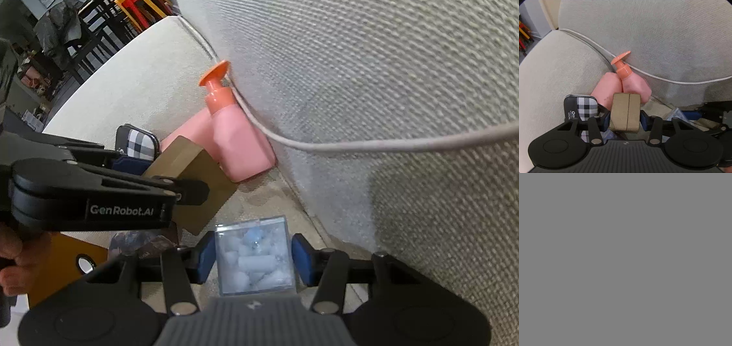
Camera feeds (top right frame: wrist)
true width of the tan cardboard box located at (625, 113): 3.9 cm
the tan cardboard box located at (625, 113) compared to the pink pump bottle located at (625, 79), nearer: the tan cardboard box
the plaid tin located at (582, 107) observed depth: 13.9 cm
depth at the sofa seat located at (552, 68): 16.7 cm
